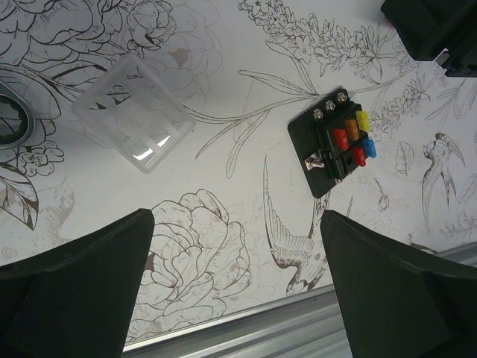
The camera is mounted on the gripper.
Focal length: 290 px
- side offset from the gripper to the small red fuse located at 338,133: Right 0.092 metres
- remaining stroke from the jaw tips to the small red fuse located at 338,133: 0.109 metres
